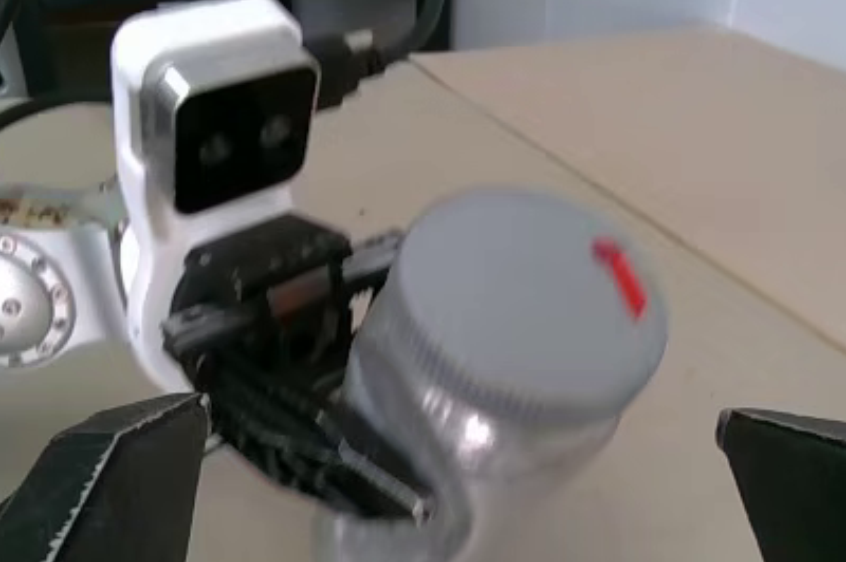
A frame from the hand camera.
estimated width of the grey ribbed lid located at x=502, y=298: 5 centimetres
